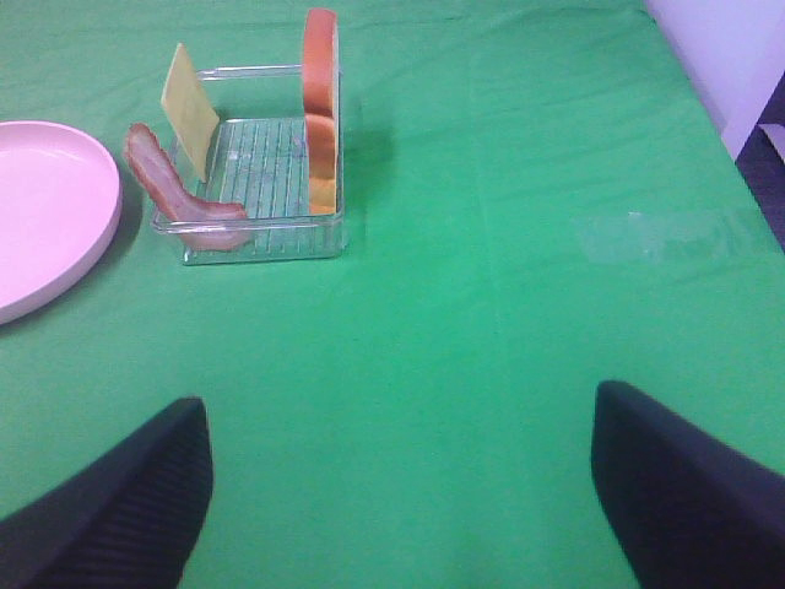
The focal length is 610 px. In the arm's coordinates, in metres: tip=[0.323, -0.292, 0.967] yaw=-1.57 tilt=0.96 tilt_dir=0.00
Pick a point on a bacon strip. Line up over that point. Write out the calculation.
Bacon strip: pixel (153, 171)
Where the gripper would land: below the picture
Offset right in the picture ≈ -0.159 m
Offset up in the picture ≈ 0.257 m
Picture right, in the arm's axes = (cos(yaw), sin(yaw)) = (cos(-1.57), sin(-1.57)) = (0.001, -1.000)
Picture up, in the arm's axes = (-sin(yaw), cos(yaw)) = (1.000, 0.001)
Move = offset right × picture right + offset up × picture up = -0.159 × (0.001, -1.000) + 0.257 × (1.000, 0.001) = (0.257, 0.159) m
Goal = tip + move = (0.323, -0.292) + (0.257, 0.159) = (0.580, -0.133) m
Length of the move = √(0.257² + 0.159²) = 0.302 m
Lined up already (within 0.02 m)? 0.302 ≥ 0.02, so no
